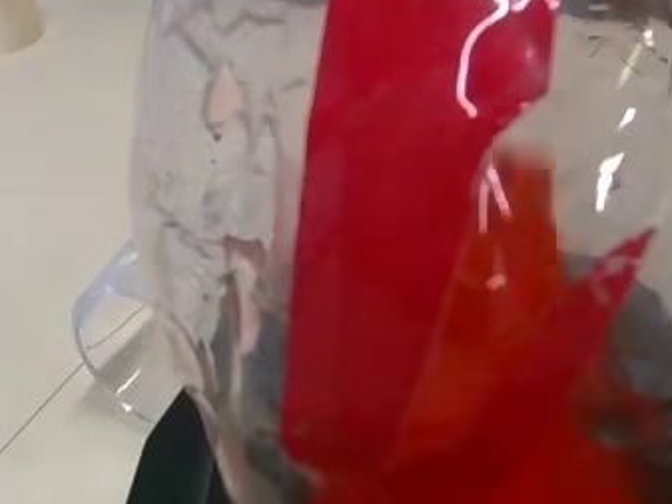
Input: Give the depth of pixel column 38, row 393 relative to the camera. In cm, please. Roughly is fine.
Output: 31
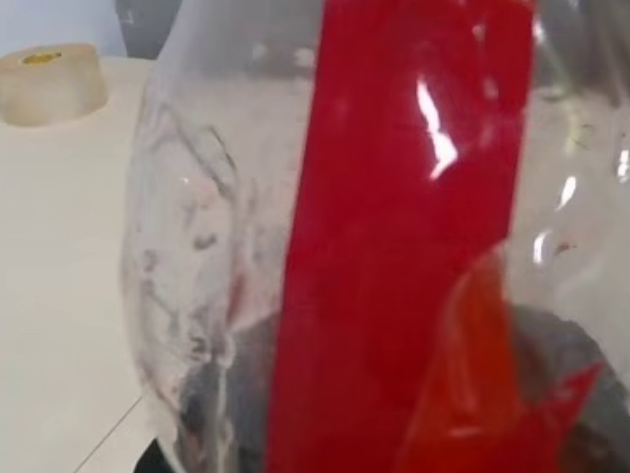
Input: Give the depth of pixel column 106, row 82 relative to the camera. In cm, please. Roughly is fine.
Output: 76
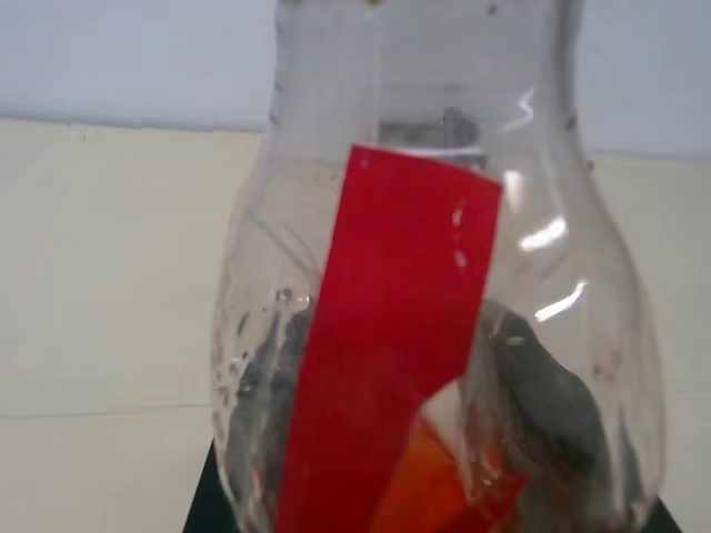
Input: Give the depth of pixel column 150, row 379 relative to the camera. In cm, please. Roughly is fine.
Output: 23
